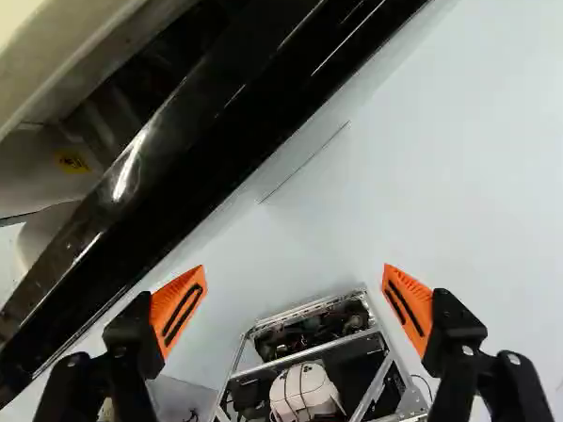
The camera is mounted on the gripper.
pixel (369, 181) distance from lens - 84.8 centimetres
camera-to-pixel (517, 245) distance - 83.0 centimetres
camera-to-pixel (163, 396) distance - 118.8 centimetres
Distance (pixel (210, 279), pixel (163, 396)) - 82.1 centimetres
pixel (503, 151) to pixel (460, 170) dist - 16.0 centimetres
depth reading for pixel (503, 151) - 78.1 centimetres
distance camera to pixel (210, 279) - 97.1 centimetres
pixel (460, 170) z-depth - 81.0 centimetres
